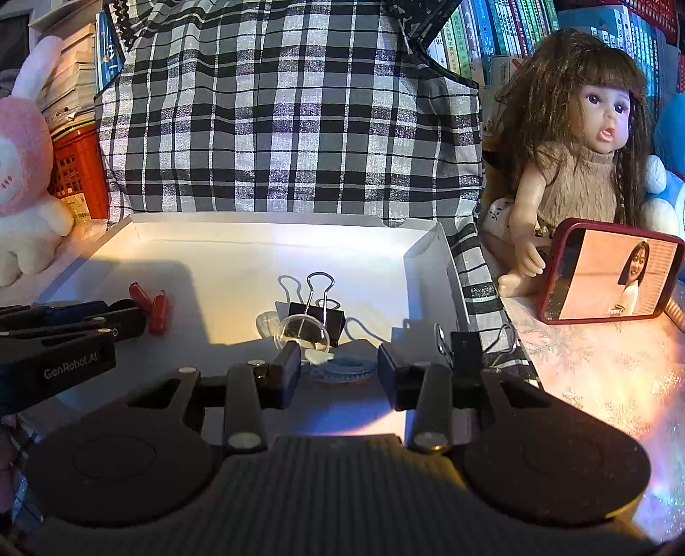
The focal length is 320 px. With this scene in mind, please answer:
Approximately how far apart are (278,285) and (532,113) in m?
0.246

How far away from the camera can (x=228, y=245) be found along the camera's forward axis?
0.269 meters

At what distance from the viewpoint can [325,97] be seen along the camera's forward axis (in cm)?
25.1

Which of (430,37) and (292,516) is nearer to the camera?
(292,516)

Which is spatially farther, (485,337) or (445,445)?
(485,337)

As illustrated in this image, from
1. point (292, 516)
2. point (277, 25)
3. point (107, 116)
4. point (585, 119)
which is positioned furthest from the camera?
point (107, 116)

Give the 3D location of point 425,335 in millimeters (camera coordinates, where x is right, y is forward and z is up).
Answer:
(52, 185, -39)

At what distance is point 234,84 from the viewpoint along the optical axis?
248 mm

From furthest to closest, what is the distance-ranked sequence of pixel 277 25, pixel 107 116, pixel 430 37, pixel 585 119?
pixel 107 116 → pixel 277 25 → pixel 430 37 → pixel 585 119

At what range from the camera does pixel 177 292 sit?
0.732 ft

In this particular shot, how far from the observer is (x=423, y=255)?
23.8cm

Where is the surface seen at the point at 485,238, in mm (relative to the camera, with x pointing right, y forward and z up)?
(128, 258, 29)

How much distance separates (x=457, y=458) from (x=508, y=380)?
0.037 meters

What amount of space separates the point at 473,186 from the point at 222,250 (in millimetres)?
228

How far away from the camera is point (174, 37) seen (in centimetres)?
22.5

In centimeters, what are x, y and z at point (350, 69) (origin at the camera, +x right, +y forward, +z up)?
(1.1, 24.3, 18.1)

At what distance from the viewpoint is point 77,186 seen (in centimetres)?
32.1

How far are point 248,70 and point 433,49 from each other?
0.677 feet

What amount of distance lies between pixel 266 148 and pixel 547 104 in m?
0.242

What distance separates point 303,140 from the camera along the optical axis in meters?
0.264

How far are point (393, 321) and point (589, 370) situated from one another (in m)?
0.143

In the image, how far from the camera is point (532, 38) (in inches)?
10.01

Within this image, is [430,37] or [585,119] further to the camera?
[430,37]
